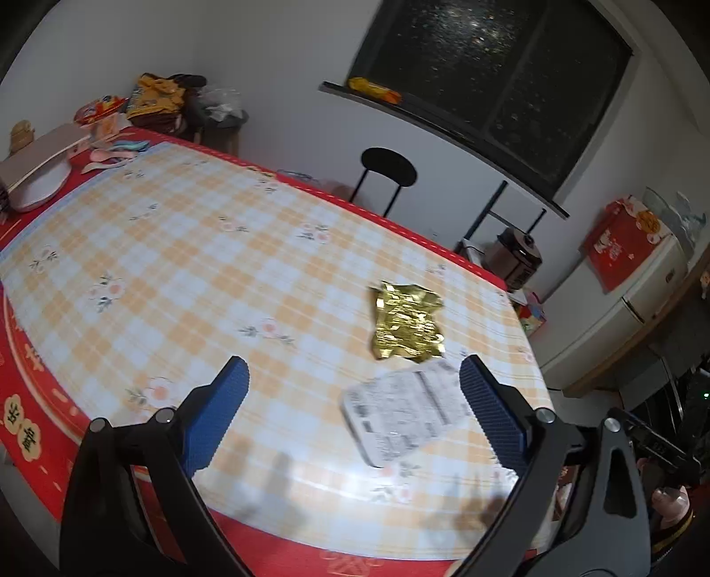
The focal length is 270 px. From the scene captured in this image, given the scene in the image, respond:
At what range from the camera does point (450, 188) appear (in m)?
1.347

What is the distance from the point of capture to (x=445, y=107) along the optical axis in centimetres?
114.3

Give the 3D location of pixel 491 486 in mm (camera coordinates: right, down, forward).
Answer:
(192, 284, 272)

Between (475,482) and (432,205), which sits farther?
(432,205)

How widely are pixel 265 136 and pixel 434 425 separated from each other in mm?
1428

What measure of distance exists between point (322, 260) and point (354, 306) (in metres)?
0.103

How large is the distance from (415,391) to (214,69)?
1.610m

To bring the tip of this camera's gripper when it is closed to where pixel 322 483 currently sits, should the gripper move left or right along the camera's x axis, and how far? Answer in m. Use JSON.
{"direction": "left", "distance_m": 0.035}

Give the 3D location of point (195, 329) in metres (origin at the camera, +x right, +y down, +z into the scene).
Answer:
(-0.201, 0.055, 0.298)

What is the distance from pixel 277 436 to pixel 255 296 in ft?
0.640

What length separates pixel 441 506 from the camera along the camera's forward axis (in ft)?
0.790

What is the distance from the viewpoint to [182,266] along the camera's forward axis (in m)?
0.349

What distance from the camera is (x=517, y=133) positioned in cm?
118.3

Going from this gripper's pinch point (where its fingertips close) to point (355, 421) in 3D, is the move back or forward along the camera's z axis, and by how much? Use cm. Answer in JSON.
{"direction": "forward", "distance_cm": 16.0}

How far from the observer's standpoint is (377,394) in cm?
32.1

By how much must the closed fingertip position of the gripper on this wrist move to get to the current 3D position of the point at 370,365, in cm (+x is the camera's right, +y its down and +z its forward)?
(2.0, 7.4, 23.0)

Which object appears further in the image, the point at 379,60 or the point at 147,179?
the point at 379,60

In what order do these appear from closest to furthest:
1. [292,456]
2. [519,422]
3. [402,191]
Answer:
[519,422], [292,456], [402,191]

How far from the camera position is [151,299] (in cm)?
29.4

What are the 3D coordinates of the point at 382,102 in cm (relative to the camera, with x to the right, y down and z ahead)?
(12.4, -84.7, 106.6)

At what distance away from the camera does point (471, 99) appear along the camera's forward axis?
1.088 m

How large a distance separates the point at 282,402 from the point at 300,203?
16.65 inches

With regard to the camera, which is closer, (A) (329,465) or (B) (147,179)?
(A) (329,465)

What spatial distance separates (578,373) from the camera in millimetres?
1386

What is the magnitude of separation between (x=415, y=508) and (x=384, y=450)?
88mm

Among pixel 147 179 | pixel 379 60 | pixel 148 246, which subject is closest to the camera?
pixel 148 246

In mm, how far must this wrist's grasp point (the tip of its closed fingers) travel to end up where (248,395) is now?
206
